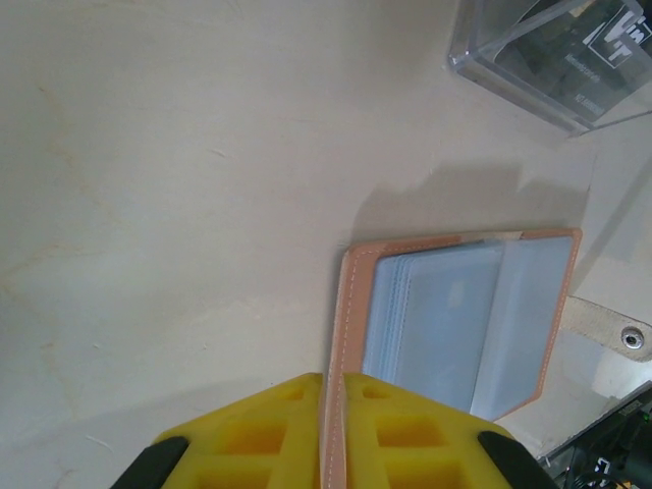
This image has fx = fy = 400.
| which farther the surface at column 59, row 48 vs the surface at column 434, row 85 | the surface at column 434, row 85 |
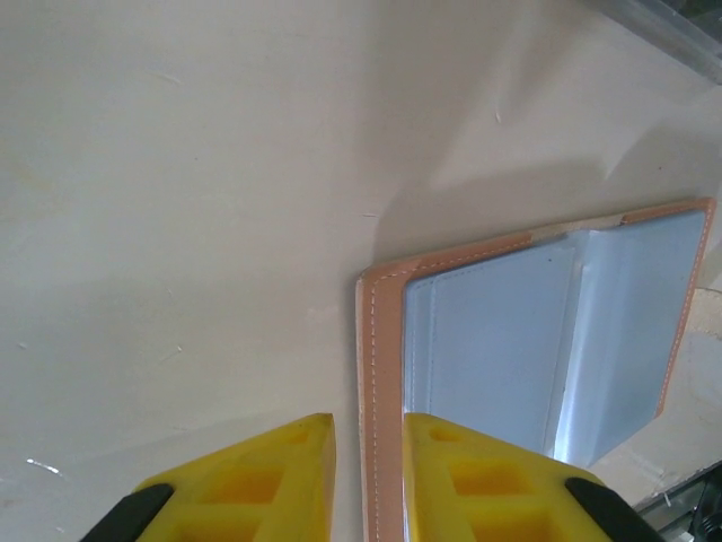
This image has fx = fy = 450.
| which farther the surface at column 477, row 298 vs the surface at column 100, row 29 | the surface at column 477, row 298 |
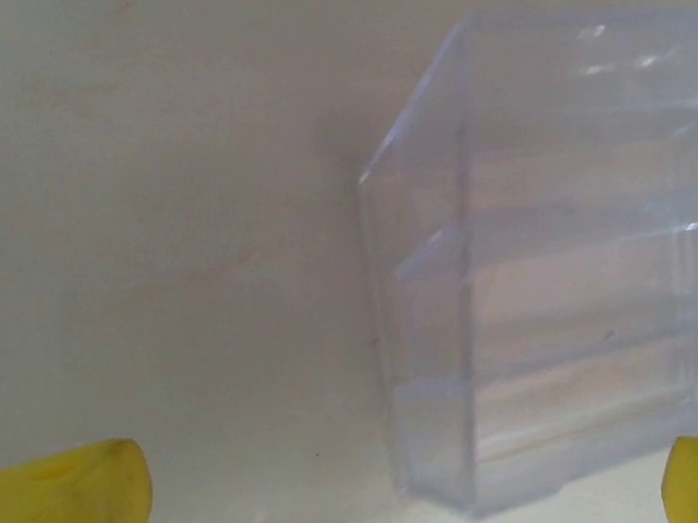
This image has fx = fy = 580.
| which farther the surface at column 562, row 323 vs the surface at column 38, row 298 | the surface at column 562, row 323 |
